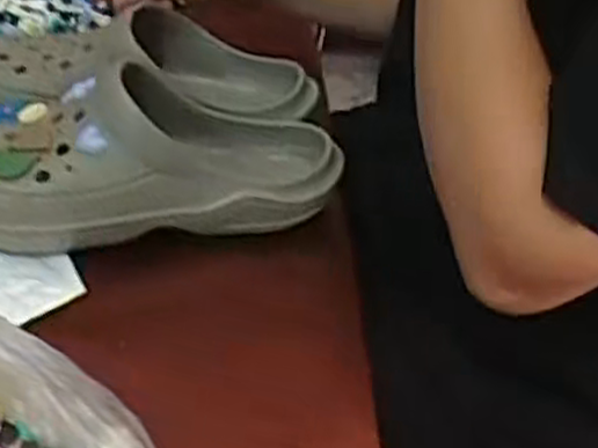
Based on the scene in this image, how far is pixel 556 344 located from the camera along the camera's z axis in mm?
654

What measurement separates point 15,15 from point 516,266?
58.1 cm

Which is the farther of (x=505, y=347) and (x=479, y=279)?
(x=505, y=347)

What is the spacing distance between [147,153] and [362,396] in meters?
0.208

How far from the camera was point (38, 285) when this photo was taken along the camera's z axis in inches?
22.92

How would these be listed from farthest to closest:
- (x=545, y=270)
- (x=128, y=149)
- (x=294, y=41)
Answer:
(x=294, y=41)
(x=128, y=149)
(x=545, y=270)

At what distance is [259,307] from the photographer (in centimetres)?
59.7

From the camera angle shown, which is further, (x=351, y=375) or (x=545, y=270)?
(x=351, y=375)

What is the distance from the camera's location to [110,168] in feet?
1.912

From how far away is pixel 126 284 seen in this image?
1.932 ft

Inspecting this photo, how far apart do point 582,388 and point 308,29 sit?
0.432 m

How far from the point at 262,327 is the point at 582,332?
9.15 inches

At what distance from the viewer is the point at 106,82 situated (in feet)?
1.996

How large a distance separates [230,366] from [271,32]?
45.7 centimetres

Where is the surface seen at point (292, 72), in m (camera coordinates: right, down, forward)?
(-0.005, -0.122, 0.725)

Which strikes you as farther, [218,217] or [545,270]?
[218,217]

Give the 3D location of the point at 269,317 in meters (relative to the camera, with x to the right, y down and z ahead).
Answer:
(-0.020, 0.062, 0.597)

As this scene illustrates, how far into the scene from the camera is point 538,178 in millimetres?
473

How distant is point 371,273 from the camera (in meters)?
0.676

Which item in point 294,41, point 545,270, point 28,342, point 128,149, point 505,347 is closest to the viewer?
point 28,342

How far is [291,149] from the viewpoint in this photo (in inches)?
26.47

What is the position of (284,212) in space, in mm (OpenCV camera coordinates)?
(-10, -8, 623)

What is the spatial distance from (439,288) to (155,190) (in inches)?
9.11
